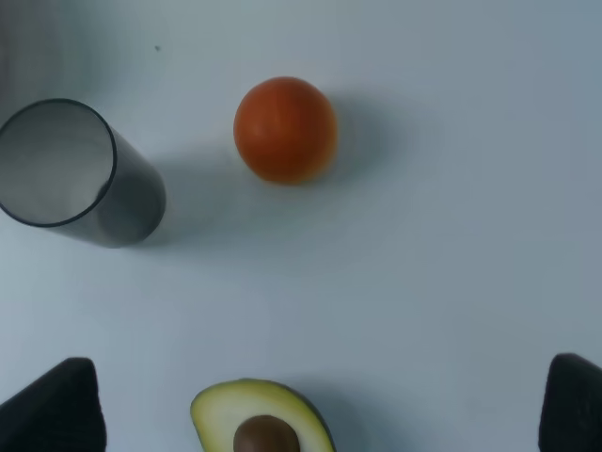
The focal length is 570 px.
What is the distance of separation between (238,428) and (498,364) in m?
0.30

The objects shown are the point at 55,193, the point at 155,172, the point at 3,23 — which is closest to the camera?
the point at 55,193

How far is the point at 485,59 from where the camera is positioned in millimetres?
392

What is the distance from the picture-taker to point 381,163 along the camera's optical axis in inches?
15.10

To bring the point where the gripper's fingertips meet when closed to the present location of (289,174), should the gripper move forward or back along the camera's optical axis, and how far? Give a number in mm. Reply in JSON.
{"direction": "forward", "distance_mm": 233}

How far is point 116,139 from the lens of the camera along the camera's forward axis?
11.57 inches

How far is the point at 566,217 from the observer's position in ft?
1.21

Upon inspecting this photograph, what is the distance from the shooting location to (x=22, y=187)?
302 mm

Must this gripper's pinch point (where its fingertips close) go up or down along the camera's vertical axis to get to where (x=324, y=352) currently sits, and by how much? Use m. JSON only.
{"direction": "down", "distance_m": 0.049}

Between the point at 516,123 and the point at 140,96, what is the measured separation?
256mm

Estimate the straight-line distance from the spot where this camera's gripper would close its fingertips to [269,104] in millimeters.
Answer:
247

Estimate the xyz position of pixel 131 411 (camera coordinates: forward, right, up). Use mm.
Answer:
(363, -108, -115)

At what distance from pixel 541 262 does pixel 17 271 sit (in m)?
0.34

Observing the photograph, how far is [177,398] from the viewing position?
0.36m

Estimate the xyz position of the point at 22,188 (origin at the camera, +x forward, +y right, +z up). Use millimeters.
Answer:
(302, -147, 20)

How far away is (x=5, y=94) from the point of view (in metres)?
0.41

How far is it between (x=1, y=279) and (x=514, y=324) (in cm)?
33.4

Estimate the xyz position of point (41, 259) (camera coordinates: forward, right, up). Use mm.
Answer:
(385, -174, -21)

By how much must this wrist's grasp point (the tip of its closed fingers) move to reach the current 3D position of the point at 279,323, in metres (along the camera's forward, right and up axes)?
(0.248, -0.018, -0.032)

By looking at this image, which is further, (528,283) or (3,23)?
(3,23)

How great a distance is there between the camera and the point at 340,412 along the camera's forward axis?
14.01 inches

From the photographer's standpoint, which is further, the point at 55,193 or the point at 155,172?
the point at 155,172

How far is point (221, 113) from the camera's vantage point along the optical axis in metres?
0.40

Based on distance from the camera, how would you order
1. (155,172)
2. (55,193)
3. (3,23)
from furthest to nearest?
(3,23) > (155,172) > (55,193)

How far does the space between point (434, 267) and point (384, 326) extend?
0.162ft

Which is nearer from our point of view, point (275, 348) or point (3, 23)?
point (275, 348)

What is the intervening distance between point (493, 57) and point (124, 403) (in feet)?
1.09
